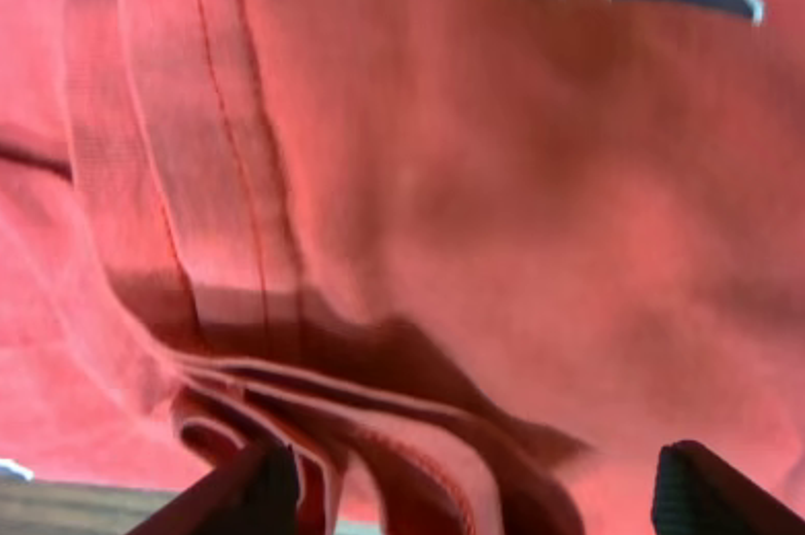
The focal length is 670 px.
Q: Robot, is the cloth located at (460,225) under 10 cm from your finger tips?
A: Yes.
